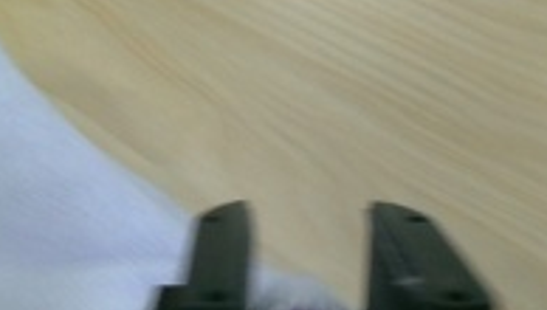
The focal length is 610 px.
Question: Is it the case that the spot at (46,40) lies farther from the camera than the spot at (179,153)? Return a boolean.
Answer: True

Question: Tell me the distance from the viewpoint to the spot at (528,15). Measure in centimetres. Roughly is fine. Just the number.
Answer: 21

Question: What's the distance to the spot at (339,147) from the camera position in centimetres? Roughly is fine. Just the number.
Answer: 18

Question: Measure how far the spot at (235,97) and the spot at (339,147) are from each other. Measure in centimetres. Roughly is fine. Just the number.
Answer: 4

Question: Does the spot at (148,190) fall at a range of less than 30 cm from the camera? Return a boolean.
Answer: True

Question: Distance of the spot at (376,35) from the lens in centimetres? Roughly is fine. Just the number.
Answer: 21

Question: Taking depth into account, what's the distance between the spot at (148,190) and the spot at (528,15) in centimetres? Roughly is fine. Just the number.
Answer: 14

